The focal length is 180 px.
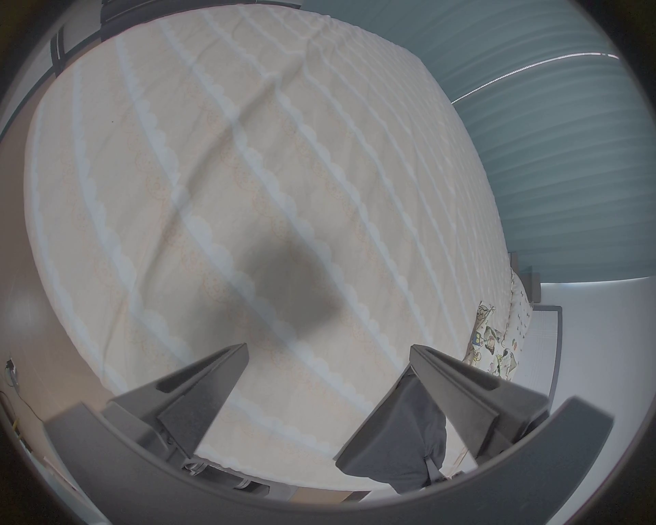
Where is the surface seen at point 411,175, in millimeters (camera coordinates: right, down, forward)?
(147, -151, 270)

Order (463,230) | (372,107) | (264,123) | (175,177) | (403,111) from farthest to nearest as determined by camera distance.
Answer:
(463,230) > (403,111) > (372,107) > (264,123) > (175,177)

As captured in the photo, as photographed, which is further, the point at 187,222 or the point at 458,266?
the point at 458,266

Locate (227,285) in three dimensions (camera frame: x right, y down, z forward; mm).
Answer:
(-80, 18, 131)

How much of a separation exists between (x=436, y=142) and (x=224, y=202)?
0.501 m

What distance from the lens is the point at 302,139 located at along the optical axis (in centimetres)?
17.2

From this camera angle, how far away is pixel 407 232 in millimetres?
250

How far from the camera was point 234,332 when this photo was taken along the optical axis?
130mm

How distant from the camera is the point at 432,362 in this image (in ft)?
0.217

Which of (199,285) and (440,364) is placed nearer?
(440,364)

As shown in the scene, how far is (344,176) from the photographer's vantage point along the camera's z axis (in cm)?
19.6

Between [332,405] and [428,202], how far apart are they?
0.354 meters

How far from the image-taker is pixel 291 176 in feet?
0.541

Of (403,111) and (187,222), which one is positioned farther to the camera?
(403,111)

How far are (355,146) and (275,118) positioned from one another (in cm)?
10.8

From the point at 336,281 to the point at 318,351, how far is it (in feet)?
0.244

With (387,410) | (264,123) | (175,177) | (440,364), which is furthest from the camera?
(387,410)

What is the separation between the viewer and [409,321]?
0.797 ft

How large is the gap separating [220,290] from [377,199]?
0.207m

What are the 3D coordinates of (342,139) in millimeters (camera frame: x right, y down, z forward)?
(20, -157, 199)

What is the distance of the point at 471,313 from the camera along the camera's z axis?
39.6 centimetres

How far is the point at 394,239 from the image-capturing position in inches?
9.19

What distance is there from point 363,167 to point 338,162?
40 mm
